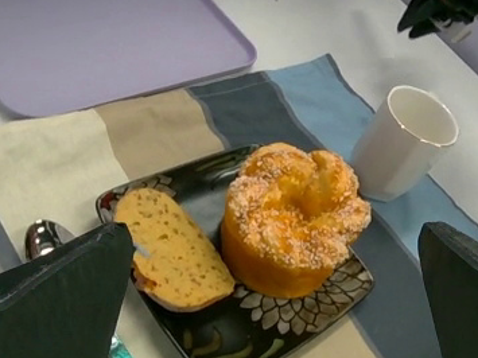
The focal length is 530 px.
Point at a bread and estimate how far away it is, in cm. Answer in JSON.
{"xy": [292, 218], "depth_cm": 43.1}
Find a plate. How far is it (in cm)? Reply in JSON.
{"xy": [263, 341], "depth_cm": 41.9}
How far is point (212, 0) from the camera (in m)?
0.693
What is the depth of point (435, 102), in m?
0.554
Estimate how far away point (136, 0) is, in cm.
64.6
